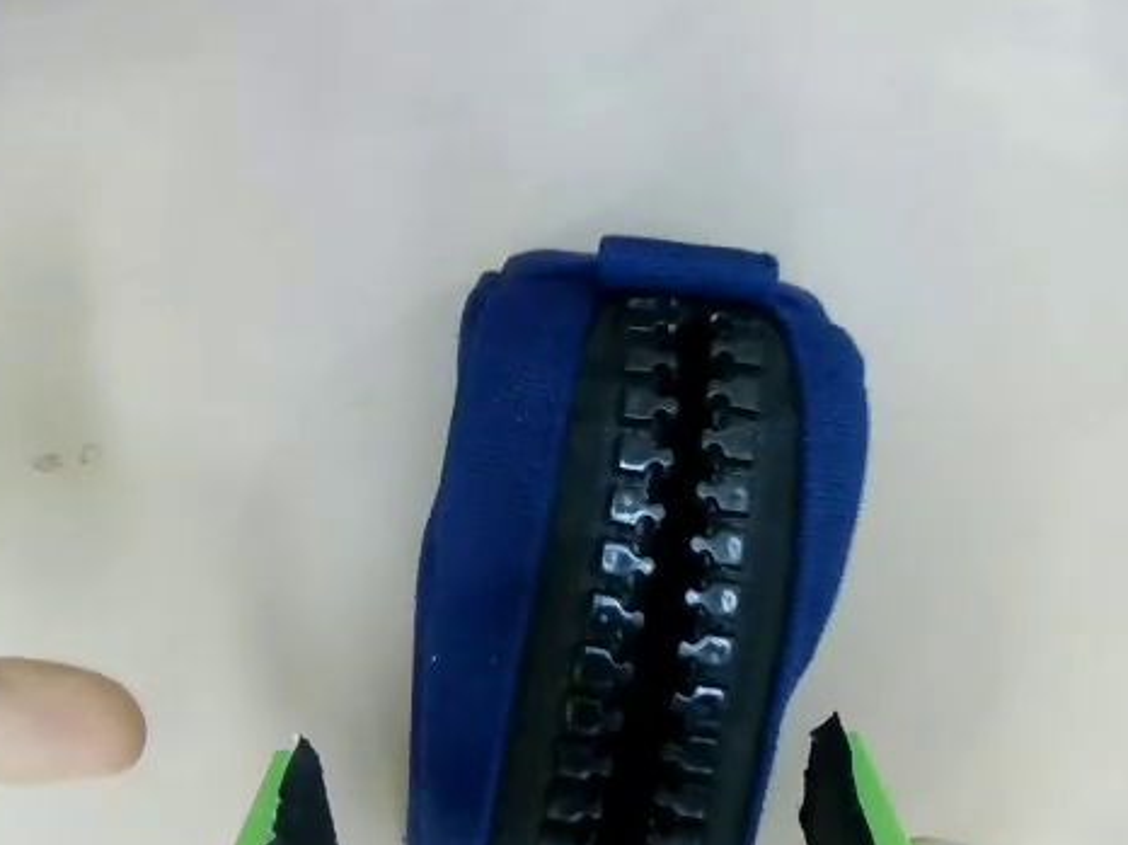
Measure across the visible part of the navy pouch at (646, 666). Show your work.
True span ≈ 5.8 cm
Edge pixels: (418, 627), (790, 692)
Span in pixels = √((790 − 418)² + (692 − 627)²) = 378 px
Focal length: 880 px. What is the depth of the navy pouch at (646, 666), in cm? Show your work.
Distance from the camera = focal length × true span ÷ span in pixels = 880 × 5.8 ÷ 378 = 13.5 cm
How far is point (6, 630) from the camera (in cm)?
23.3
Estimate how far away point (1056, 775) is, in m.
0.241
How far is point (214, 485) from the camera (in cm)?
21.9
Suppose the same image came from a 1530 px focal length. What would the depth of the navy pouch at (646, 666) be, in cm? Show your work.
Distance from the camera = focal length × true span ÷ span in pixels = 1530 × 5.8 ÷ 378 = 23.5 cm
